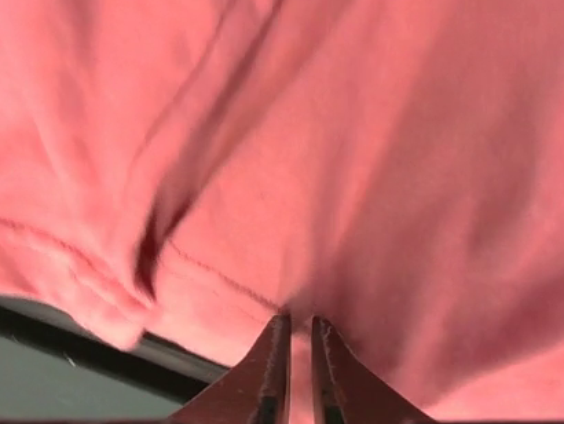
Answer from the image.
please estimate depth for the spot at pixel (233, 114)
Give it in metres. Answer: Around 0.116 m.
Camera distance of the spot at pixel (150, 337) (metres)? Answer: Estimated at 0.168 m.
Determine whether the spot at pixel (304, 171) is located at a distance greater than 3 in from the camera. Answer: Yep.
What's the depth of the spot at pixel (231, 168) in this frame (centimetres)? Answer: About 12.2 cm.
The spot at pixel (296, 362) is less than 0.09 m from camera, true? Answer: Nope.
